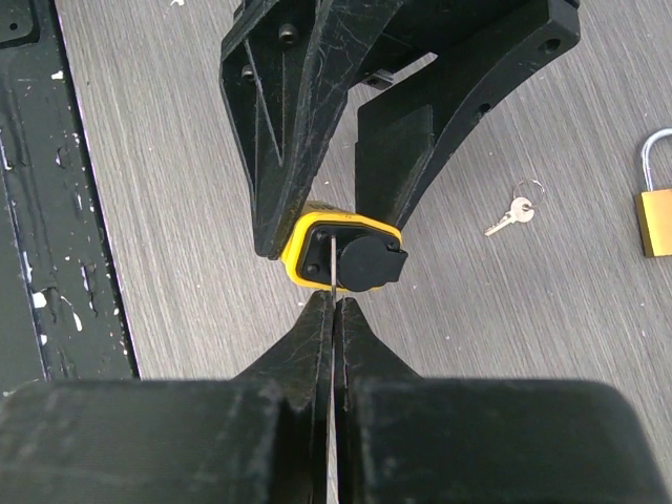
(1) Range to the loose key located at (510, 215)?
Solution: around 13.7 inches
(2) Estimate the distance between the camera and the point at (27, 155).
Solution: around 14.1 inches
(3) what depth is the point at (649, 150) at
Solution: around 14.1 inches
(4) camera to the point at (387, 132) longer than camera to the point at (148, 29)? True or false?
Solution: false
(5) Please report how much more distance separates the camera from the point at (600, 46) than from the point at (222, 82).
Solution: around 7.4 inches
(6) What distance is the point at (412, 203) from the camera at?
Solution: around 7.5 inches
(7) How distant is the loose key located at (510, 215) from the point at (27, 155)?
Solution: around 15.0 inches
